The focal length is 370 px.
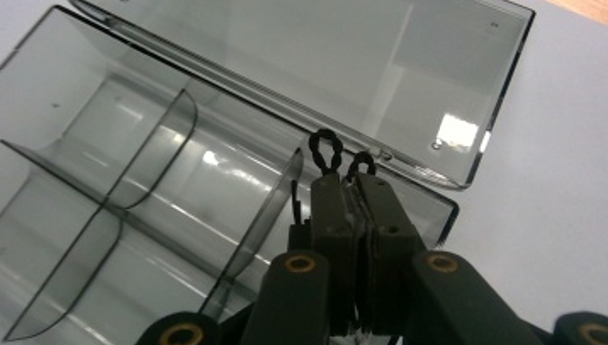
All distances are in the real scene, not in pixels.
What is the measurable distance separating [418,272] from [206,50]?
16.7cm

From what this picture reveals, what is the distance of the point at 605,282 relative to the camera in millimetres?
145

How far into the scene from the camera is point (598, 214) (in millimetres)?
153

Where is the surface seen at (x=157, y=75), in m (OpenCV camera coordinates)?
(-0.075, -0.049, 0.191)

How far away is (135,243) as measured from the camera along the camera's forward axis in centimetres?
16.7

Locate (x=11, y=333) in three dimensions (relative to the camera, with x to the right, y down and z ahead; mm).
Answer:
(-128, 71, 162)

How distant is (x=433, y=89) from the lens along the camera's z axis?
17.5 centimetres

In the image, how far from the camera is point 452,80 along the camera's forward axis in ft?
0.576

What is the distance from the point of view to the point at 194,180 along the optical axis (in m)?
0.172

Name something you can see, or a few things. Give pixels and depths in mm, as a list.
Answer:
- box (126, 201): 163 mm

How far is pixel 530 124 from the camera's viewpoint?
16.9 centimetres

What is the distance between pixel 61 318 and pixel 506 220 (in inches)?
7.77

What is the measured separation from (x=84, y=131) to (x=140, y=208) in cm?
5.5

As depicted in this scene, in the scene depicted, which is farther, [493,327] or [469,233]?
[469,233]

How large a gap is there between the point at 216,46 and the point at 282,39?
0.035 metres

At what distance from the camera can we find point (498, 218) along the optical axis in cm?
15.7

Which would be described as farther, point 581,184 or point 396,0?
point 396,0
